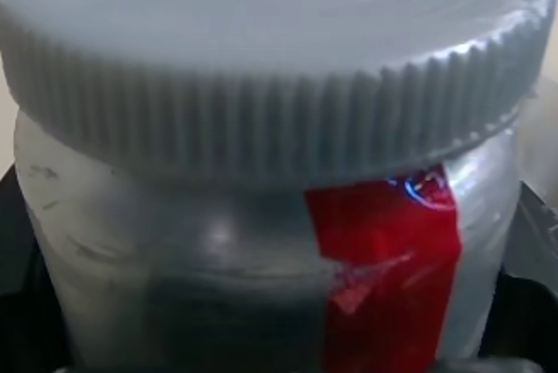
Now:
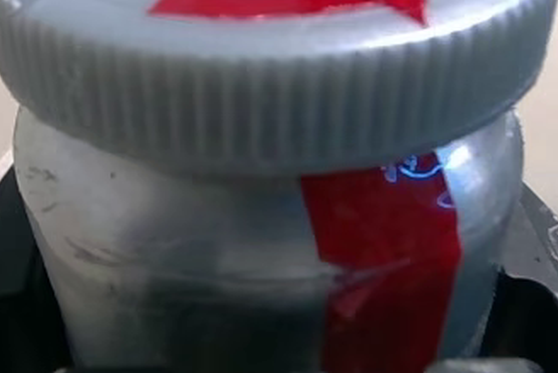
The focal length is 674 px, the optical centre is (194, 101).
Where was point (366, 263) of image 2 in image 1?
on the gripper
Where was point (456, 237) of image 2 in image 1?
on the gripper
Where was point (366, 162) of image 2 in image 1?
on the gripper
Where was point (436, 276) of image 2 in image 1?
on the gripper
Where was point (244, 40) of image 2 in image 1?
moved
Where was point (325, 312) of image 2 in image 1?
on the gripper
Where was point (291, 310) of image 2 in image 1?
on the gripper
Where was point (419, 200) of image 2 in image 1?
on the gripper
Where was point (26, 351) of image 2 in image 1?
on the gripper
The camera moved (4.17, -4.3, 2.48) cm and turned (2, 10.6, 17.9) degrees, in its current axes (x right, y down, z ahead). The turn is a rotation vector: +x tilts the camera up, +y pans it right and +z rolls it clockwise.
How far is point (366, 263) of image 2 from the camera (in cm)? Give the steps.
In image 1: it moves with the camera, so can't triangulate
Depth by eye ≈ 6.6 cm
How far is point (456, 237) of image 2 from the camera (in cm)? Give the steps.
In image 1: it moves with the camera, so can't triangulate
Depth by eye ≈ 6.8 cm
